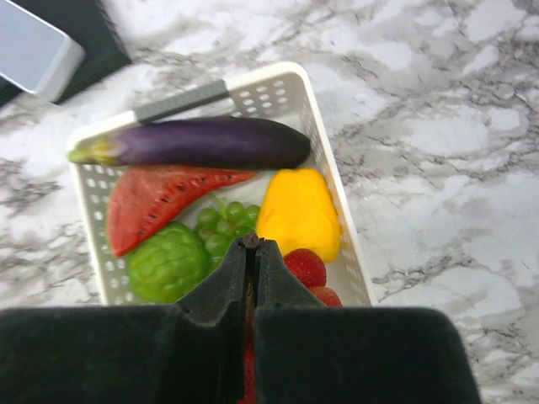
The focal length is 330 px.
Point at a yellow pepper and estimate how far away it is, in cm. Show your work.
Position in the image: (298, 218)
Opposite edges: (261, 206), (337, 218)
Apparent size = √((337 - 261)² + (218 - 206)²) = 77 px
True size ≈ 6.5 cm
Depth = focal length × true size / apparent size = 330 × 6.5 / 77 = 27.9 cm
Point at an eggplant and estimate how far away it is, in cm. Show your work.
Position in the image: (217, 142)
Opposite edges: (100, 139), (309, 145)
Apparent size = √((309 - 100)² + (145 - 139)²) = 209 px
True size ≈ 17.8 cm
Depth = focal length × true size / apparent size = 330 × 17.8 / 209 = 28.1 cm
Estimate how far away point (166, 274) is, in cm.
27.1
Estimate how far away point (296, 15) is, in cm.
35.0
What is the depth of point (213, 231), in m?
0.30
